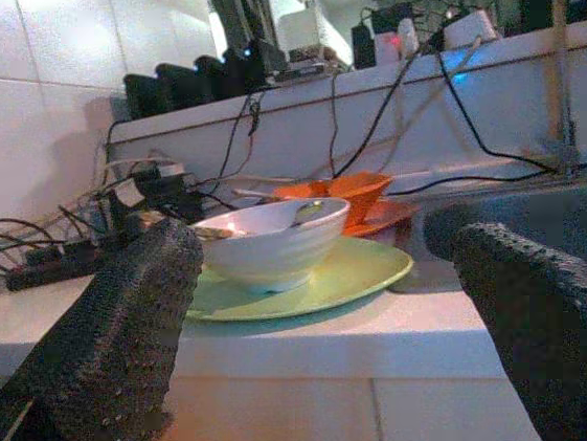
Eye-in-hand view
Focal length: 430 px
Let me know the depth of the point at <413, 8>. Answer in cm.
74.1

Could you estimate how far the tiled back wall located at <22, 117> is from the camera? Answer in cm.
76.4

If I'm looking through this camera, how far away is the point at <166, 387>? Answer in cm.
8.1

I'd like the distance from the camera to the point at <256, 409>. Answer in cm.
34.3

